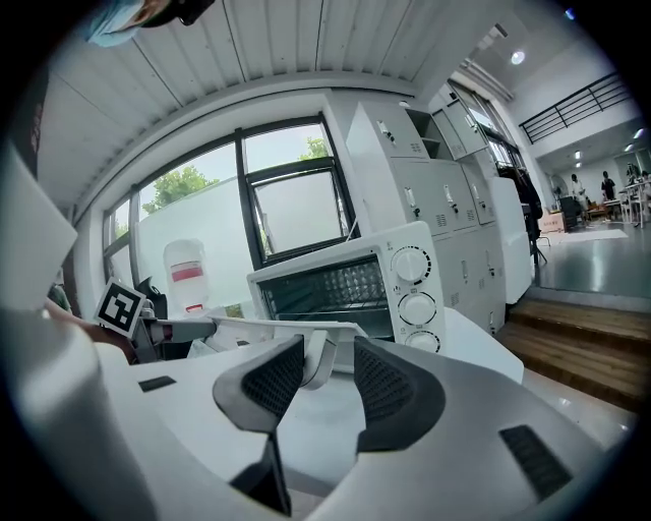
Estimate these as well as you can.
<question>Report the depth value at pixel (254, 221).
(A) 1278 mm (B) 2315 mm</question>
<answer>A</answer>
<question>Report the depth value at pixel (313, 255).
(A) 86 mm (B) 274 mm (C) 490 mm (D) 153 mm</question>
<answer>B</answer>
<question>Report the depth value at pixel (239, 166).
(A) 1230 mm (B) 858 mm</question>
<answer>A</answer>
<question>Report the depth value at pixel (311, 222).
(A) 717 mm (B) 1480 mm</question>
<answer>B</answer>
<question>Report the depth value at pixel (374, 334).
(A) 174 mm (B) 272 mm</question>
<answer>B</answer>
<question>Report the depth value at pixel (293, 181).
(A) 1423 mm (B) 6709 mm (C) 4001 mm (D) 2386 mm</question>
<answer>A</answer>
